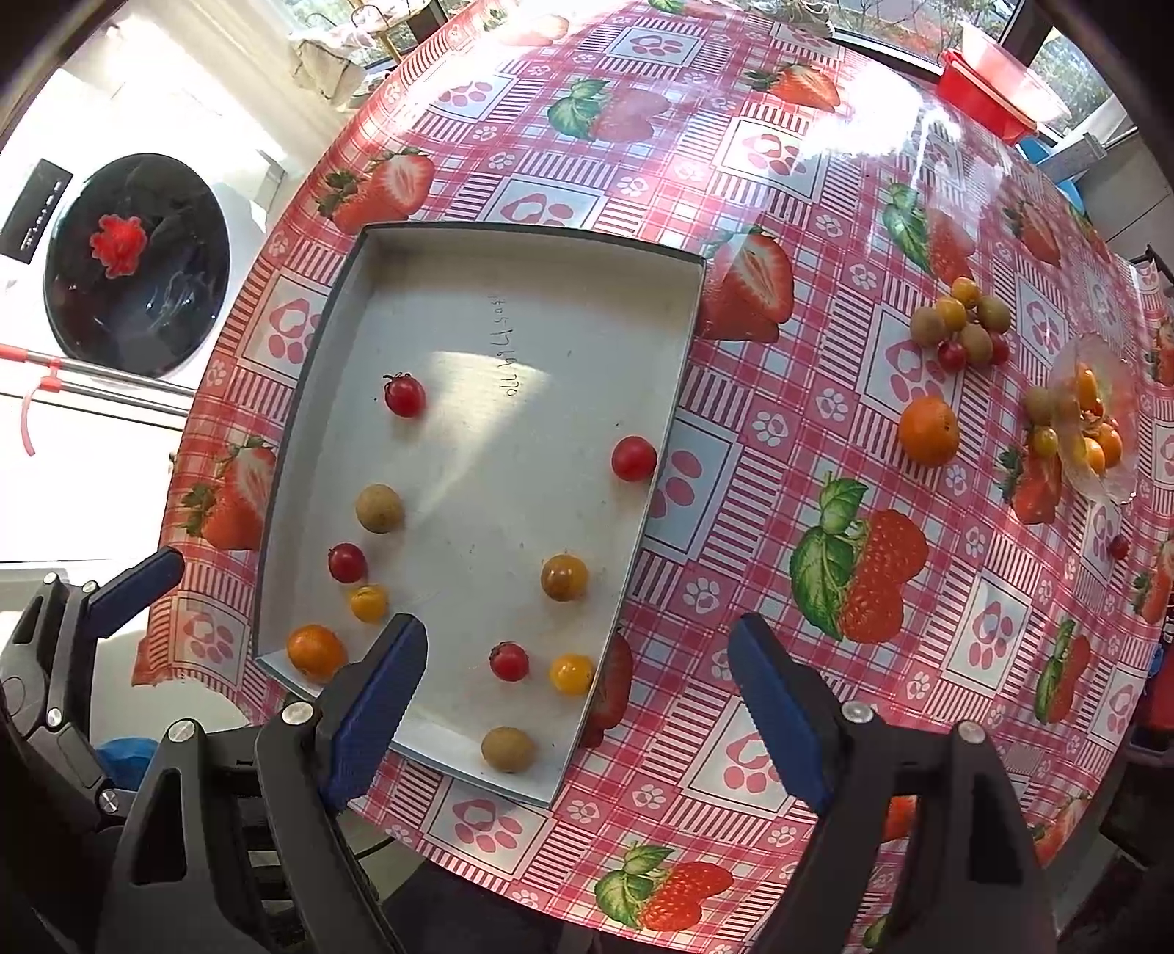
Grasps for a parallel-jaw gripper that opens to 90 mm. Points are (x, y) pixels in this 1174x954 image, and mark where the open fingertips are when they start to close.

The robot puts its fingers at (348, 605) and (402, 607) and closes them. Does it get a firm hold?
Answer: Yes

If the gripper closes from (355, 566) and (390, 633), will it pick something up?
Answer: No

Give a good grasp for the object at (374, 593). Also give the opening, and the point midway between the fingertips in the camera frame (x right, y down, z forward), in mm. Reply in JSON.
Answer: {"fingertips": [[354, 623], [393, 574]], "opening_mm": 44, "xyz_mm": [-119, 58, 240]}

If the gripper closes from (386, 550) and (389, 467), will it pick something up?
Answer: Yes

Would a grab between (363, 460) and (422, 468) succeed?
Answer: No

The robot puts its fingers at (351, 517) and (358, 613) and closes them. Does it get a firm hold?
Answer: No

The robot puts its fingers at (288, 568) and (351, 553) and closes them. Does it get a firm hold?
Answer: No

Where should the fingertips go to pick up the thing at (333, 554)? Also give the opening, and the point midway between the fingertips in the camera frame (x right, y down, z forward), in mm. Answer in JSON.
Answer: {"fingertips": [[314, 571], [398, 550]], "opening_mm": 67, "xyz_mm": [-131, 36, 242]}

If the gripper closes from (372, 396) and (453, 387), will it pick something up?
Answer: Yes

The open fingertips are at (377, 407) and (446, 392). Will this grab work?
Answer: Yes

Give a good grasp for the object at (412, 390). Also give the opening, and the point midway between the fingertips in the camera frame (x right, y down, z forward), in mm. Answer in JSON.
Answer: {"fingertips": [[392, 433], [429, 363]], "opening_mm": 45, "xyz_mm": [-94, -58, 240]}

